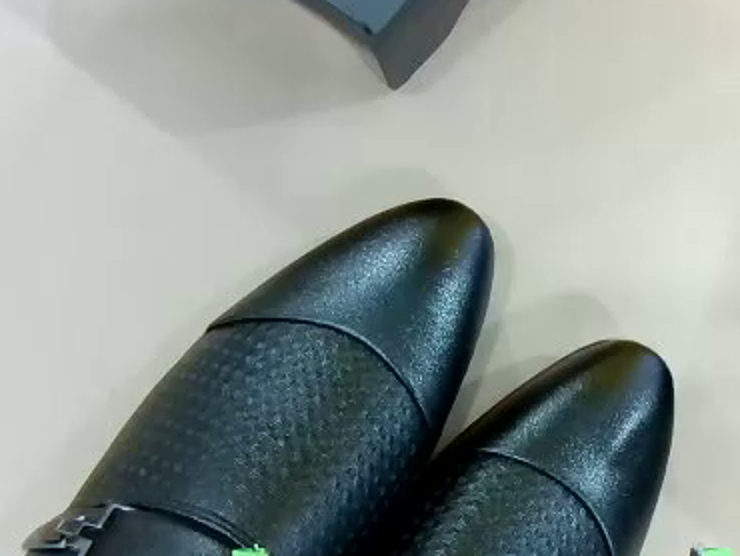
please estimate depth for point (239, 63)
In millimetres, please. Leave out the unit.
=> 291
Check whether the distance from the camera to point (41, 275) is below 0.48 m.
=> Yes.
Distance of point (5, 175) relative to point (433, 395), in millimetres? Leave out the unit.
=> 198
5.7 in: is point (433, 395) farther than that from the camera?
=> Yes.
